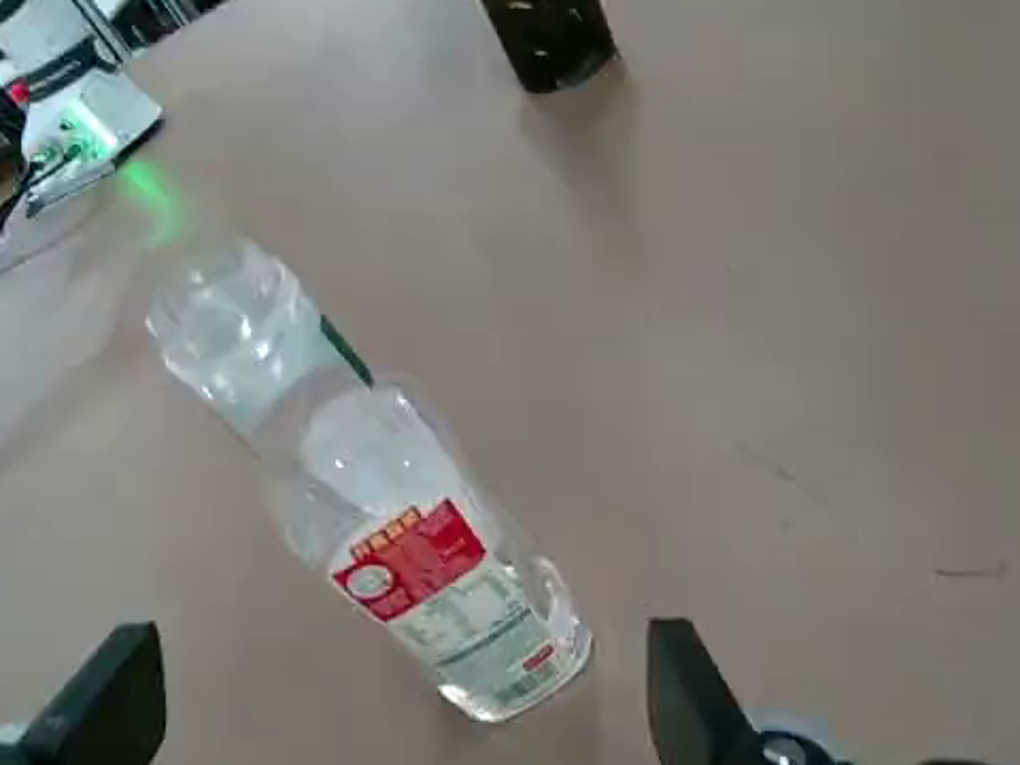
The real-world width of the drink at 377,500 is close to 6 cm.
